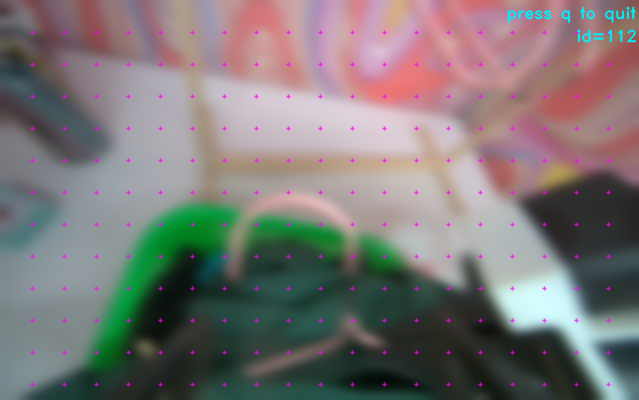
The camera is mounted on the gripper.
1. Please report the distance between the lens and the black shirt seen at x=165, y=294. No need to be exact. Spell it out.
two hundred seventy millimetres
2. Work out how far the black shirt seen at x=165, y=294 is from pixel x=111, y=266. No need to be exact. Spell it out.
one hundred nineteen millimetres
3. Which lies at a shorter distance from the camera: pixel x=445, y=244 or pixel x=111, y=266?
pixel x=111, y=266
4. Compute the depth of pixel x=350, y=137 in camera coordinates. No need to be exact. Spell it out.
five hundred ninety millimetres
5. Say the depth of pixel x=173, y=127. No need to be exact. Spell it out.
four hundred thirty-five millimetres
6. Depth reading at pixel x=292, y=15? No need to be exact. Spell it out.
four hundred eighty-seven millimetres
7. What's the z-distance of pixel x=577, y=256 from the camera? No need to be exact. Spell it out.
sixty-three millimetres
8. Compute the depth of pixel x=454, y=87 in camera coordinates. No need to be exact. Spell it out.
seven hundred forty-six millimetres
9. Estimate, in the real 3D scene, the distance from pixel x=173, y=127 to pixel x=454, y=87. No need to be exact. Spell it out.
eight hundred twenty-five millimetres
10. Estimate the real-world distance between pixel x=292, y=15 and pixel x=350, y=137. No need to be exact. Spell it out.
two hundred eighty-four millimetres
